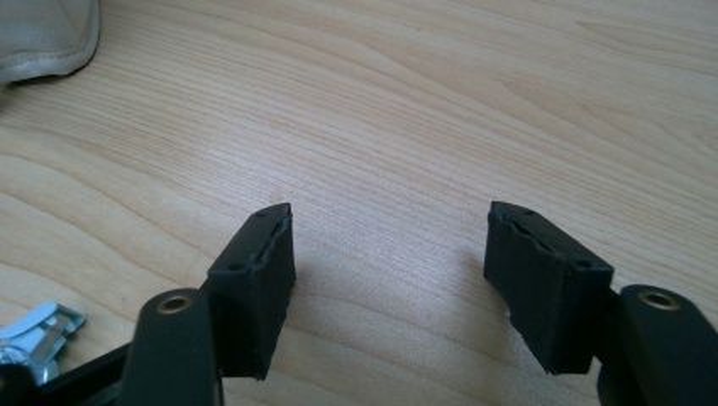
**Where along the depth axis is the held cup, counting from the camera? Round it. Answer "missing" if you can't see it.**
missing

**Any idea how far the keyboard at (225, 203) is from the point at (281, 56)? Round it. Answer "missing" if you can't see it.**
missing

**Depth of the pouch from the viewer? Round it. Answer "missing" if you can't see it.**
14 cm

